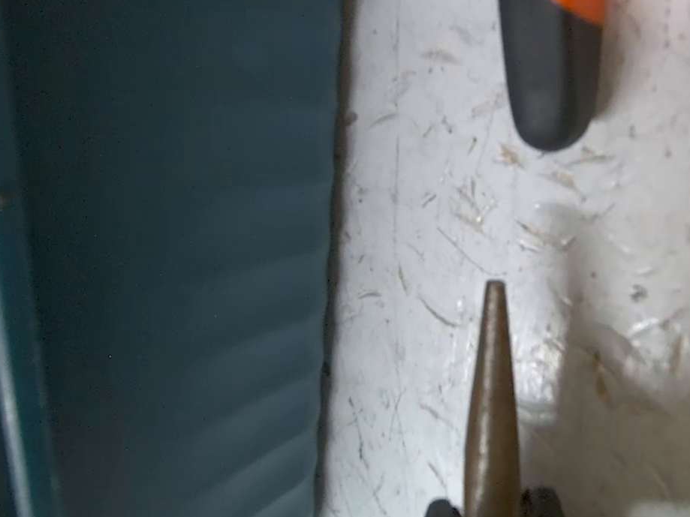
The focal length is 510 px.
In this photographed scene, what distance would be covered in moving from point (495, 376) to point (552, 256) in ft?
0.077

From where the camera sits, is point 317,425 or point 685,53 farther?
point 317,425

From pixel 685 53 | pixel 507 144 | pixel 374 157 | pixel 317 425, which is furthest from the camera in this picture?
pixel 317 425

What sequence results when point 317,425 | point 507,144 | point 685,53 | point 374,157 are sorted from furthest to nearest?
point 317,425
point 374,157
point 507,144
point 685,53

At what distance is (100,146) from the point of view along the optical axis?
0.084 metres

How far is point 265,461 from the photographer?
133 mm

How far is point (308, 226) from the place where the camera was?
120 mm

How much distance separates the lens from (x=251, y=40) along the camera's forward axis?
0.315ft

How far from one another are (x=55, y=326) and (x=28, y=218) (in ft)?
0.052

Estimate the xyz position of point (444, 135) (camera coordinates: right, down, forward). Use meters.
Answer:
(0.021, -0.023, 0.101)

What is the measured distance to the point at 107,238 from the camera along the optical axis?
8.9 centimetres

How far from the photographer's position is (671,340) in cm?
7.0

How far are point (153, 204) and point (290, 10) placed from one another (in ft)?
0.135

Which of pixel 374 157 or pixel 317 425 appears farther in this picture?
pixel 317 425

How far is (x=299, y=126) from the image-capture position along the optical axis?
0.359 feet

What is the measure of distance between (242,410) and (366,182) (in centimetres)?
5.5

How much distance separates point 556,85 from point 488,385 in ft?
0.145

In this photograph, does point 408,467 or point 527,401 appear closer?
point 527,401

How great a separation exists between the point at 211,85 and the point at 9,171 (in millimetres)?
30

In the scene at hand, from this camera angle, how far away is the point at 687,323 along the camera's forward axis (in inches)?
2.67

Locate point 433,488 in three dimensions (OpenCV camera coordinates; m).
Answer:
(0.022, 0.052, 0.123)

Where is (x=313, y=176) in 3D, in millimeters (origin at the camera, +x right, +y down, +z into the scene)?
(-6, -17, 116)

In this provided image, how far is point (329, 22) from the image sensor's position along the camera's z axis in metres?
0.107
